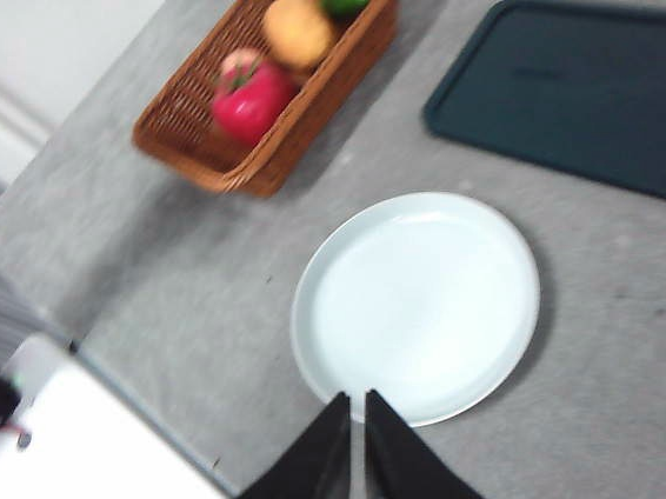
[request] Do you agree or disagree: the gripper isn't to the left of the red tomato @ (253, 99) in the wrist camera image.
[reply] agree
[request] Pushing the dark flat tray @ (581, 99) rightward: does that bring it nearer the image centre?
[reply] no
